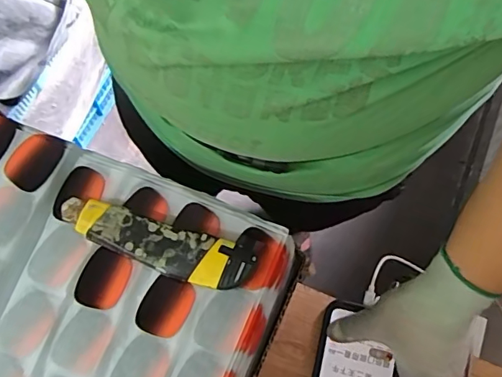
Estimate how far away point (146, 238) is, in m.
0.369
